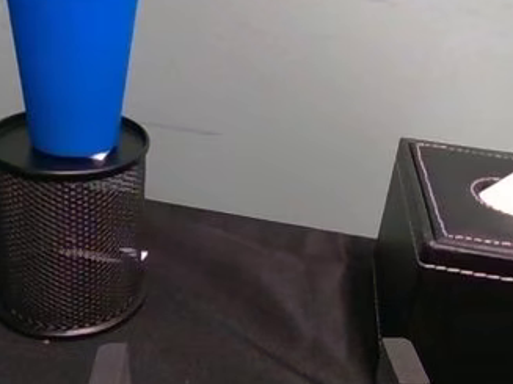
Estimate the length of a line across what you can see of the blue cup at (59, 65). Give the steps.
Real size ≈ 5.0 cm
Edges: (18, 65), (127, 65)
Size in the image = 127 - 18 = 109 px
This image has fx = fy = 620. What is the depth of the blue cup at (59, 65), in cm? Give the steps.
Depth = focal length · real size / size in the image = 620 · 5.0 / 109 = 28.4 cm
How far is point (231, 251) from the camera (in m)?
0.408
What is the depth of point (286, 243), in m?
0.423
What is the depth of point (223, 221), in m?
0.442
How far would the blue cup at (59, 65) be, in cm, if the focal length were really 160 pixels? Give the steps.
Depth = focal length · real size / size in the image = 160 · 5.0 / 109 = 7.3 cm
